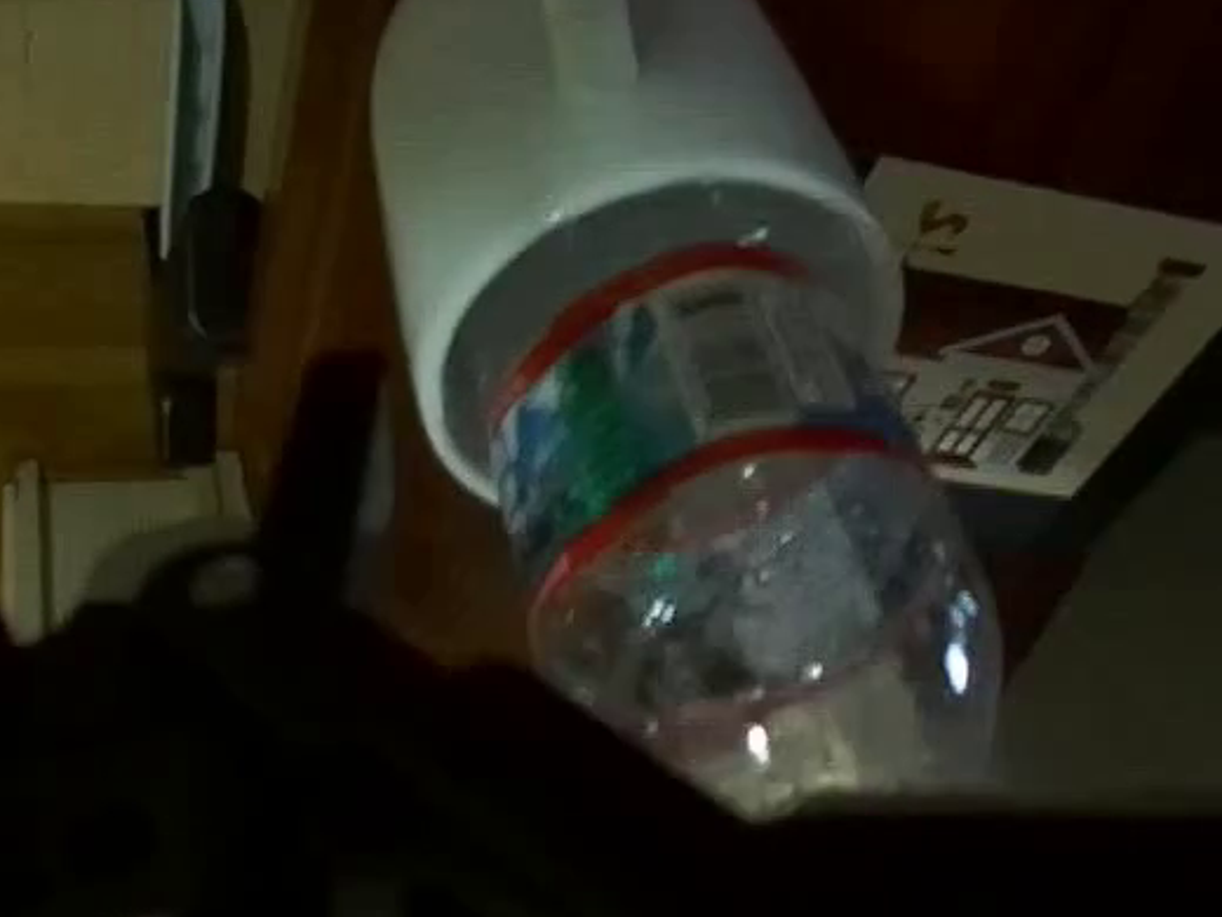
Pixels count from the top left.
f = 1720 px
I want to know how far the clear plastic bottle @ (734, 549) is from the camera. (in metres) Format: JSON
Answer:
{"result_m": 0.224}
